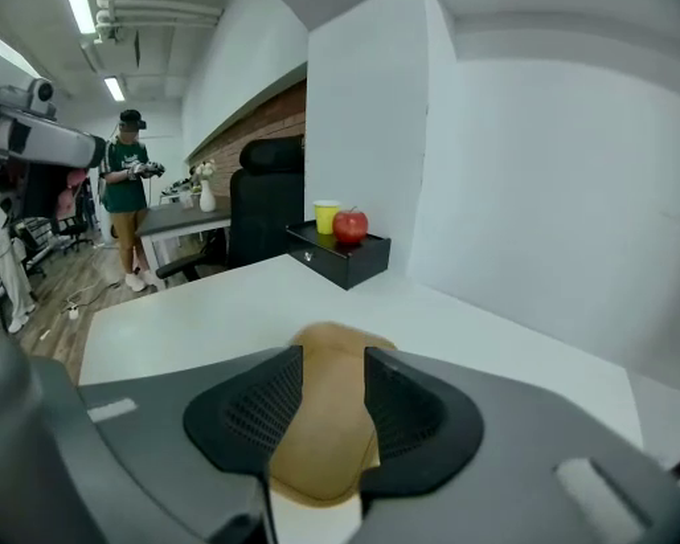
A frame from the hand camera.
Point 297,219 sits 84.5 cm from the camera.
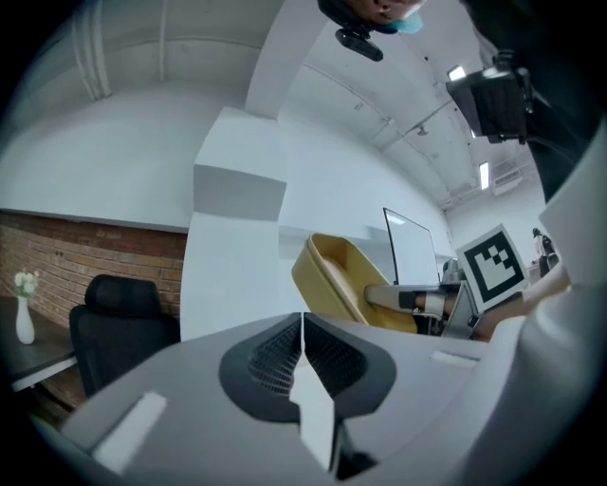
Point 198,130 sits 69.6 cm from the camera.
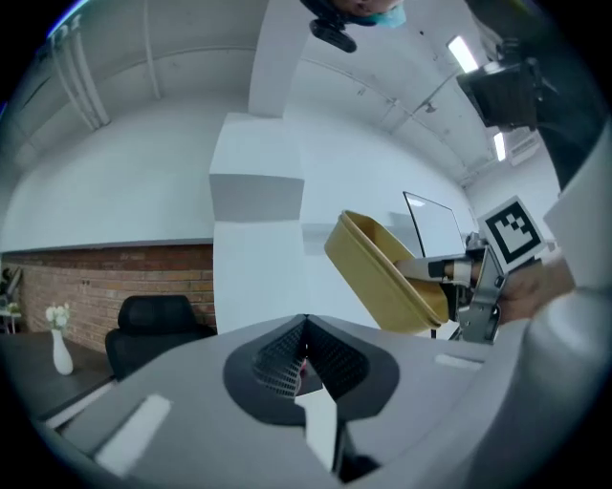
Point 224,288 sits 53.2 cm from the camera.
